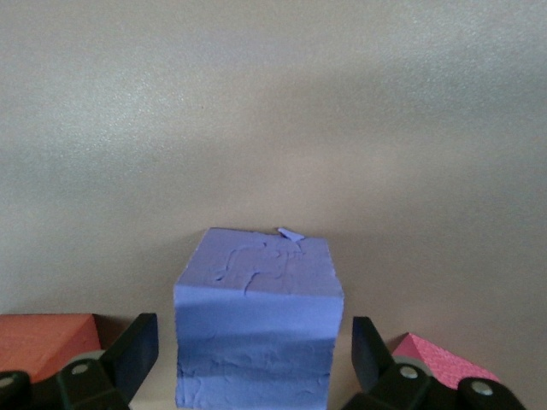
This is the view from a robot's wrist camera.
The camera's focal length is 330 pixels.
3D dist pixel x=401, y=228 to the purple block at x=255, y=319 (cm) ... 9.3
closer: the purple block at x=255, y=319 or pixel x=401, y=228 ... purple block at x=255, y=319
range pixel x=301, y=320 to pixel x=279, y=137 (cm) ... 8.6
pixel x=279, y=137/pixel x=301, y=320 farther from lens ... pixel x=279, y=137
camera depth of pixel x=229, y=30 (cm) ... 14.8
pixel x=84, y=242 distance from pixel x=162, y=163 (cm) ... 6.5
